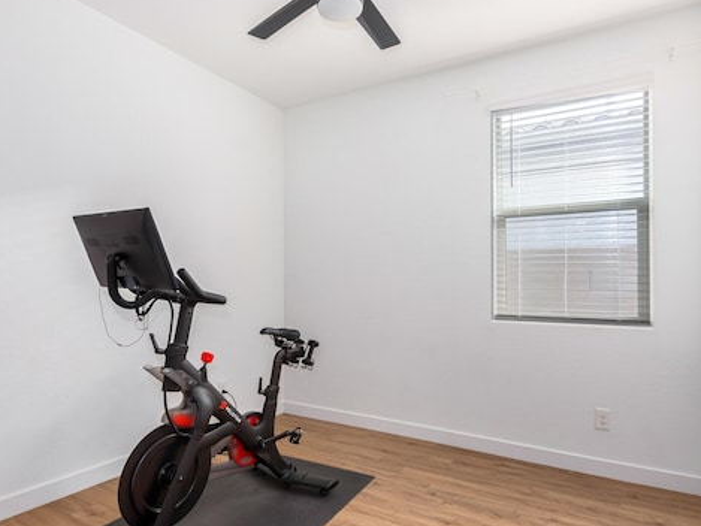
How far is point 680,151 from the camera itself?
105 inches

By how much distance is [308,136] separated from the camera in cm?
395

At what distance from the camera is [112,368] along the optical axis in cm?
262

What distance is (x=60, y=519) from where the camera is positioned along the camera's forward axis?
7.01 feet

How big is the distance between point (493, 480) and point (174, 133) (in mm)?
2942

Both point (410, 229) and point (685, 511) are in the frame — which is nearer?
point (685, 511)

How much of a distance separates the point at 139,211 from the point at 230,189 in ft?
6.15

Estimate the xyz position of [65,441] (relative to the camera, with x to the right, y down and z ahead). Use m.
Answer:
(-1.52, 0.95, 2.37)

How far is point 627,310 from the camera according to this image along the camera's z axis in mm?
2814

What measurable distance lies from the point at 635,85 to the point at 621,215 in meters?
0.75

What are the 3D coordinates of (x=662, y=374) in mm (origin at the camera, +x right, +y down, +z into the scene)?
(1749, 630, 2653)

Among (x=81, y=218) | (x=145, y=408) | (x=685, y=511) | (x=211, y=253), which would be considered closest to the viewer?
(x=81, y=218)

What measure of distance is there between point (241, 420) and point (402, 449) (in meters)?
1.38

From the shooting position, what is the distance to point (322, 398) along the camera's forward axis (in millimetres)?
3787

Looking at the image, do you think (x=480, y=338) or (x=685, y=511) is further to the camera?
(x=480, y=338)

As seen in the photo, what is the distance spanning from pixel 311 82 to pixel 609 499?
3304 millimetres

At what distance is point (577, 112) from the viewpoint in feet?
9.87

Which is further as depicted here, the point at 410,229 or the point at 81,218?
the point at 410,229

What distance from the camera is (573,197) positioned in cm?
299

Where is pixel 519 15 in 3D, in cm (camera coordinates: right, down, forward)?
(95, -140, 274)

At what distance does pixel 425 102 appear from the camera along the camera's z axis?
3448mm

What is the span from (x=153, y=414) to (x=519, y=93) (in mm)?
3129

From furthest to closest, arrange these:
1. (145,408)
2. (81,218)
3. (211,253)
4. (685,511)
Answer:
(211,253) → (145,408) → (685,511) → (81,218)
